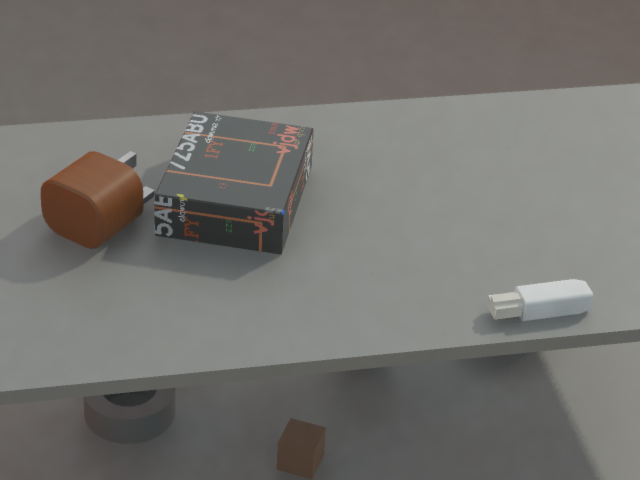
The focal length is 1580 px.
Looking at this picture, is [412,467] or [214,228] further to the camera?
[412,467]

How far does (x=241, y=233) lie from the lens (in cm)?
83.0

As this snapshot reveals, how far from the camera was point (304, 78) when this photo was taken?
11.531ft

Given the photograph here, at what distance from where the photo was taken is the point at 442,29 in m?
3.727

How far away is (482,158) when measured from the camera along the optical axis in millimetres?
919

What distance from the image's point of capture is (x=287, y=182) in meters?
0.840

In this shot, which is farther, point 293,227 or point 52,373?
point 293,227

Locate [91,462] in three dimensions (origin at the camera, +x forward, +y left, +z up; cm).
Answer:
(88.8, 12.9, -12.5)

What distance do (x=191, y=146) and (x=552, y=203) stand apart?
204 mm

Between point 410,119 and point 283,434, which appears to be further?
point 410,119

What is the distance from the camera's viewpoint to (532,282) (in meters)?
0.826

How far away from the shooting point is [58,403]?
0.925m

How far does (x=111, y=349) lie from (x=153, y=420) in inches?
5.51

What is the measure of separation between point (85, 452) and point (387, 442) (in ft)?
0.568

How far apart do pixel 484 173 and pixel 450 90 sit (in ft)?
8.601

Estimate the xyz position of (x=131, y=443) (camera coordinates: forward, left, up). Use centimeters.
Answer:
(90.1, 10.8, -11.6)

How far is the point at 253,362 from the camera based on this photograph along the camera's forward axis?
764 millimetres
